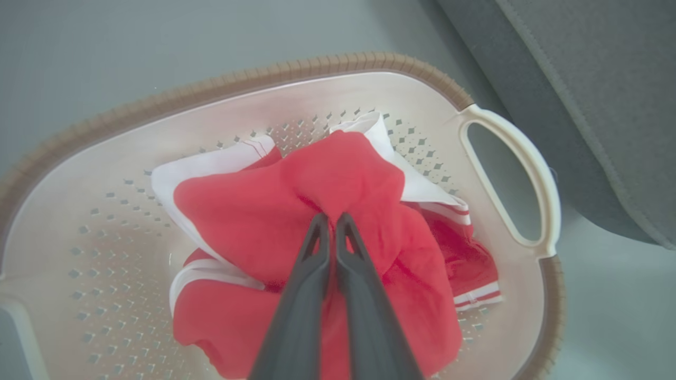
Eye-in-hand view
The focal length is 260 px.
| camera-to-surface at (90,233) distance | 18.7cm |
| the basket located at (105,158) distance to camera | 16.0cm |
| estimated depth of the surface at (114,29) | 28.8cm |
| measured depth of the surface at (98,216) | 18.9cm |
